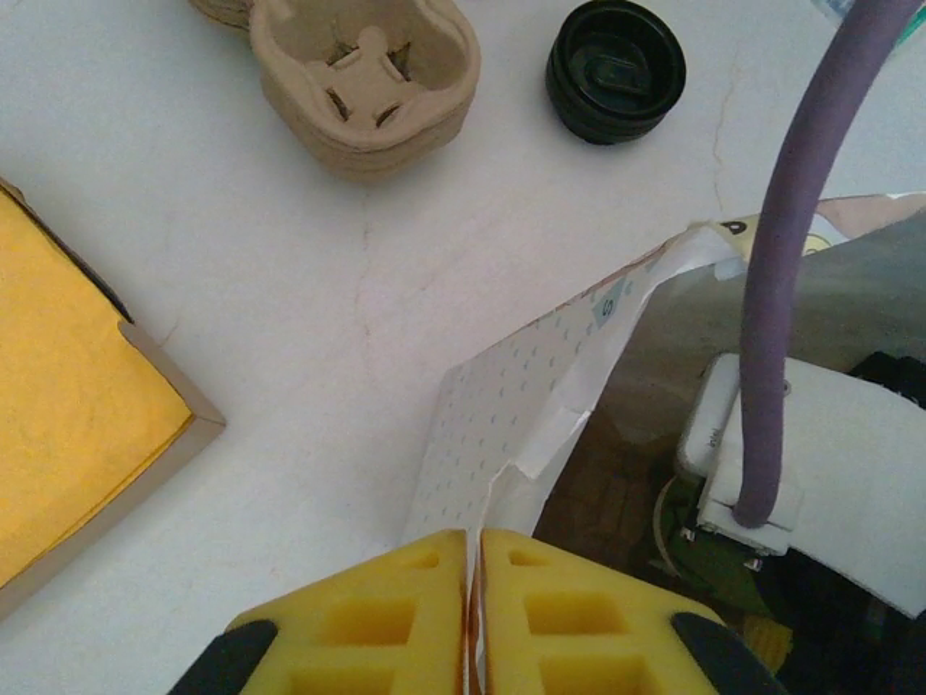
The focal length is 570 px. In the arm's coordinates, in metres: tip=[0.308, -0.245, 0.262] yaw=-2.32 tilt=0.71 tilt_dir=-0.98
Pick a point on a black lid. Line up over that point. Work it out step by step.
Black lid: at (615, 65)
Where the gripper would land: (393, 506)
Error right in the picture ~ 0.143 m
Error up in the picture ~ 0.289 m
Picture right, in the arm's axes = (cos(yaw), sin(yaw)) = (cos(-2.32), sin(-2.32)) = (-0.681, -0.732)
Picture up, in the arm's axes = (-sin(yaw), cos(yaw)) = (0.732, -0.681)
Move = error right * picture right + error up * picture up = 0.143 * (-0.681, -0.732) + 0.289 * (0.732, -0.681) = (0.114, -0.301) m
Target = tip + move = (0.308, -0.245) + (0.114, -0.301) = (0.422, -0.546) m
Length of the move = sqrt(0.114**2 + (-0.301)**2) = 0.322 m
Lined up to begin with (within 0.02 m)? 0.322 >= 0.02, so no
